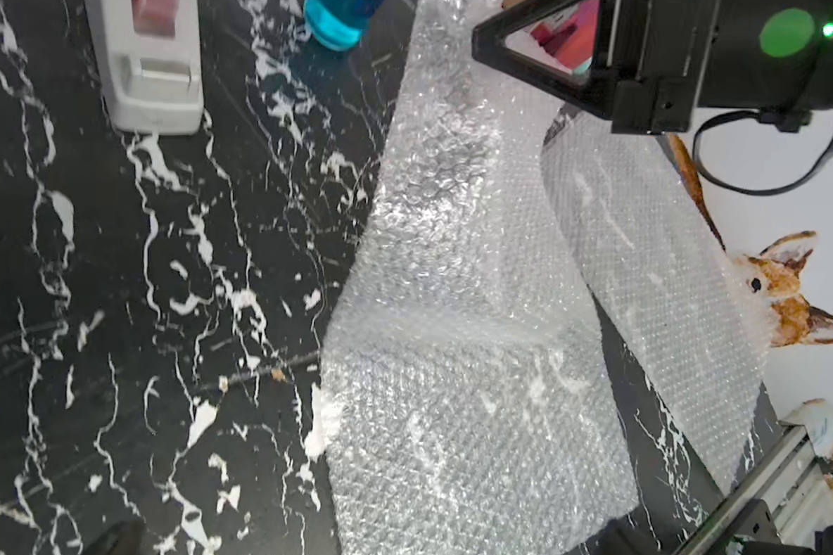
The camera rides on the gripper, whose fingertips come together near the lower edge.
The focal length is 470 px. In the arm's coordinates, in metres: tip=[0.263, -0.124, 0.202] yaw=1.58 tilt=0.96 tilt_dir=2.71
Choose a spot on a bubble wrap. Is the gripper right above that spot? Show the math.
Bubble wrap: at (466, 411)
Where the gripper would land: (182, 504)
Offset right in the picture ≈ 0.198 m
Offset up in the picture ≈ 0.055 m
Picture right, in the arm's axes = (cos(yaw), sin(yaw)) = (cos(1.58), sin(1.58)) = (-0.009, 1.000)
Picture up, in the arm's axes = (-sin(yaw), cos(yaw)) = (-1.000, -0.009)
Move = offset right × picture right + offset up × picture up = 0.198 × (-0.009, 1.000) + 0.055 × (-1.000, -0.009) = (-0.057, 0.198) m
Goal = tip + move = (0.263, -0.124) + (-0.057, 0.198) = (0.206, 0.074) m
Length of the move = √((-0.057)² + 0.198²) = 0.206 m
Lined up (within 0.02 m)? 0.206 ≥ 0.02, so no
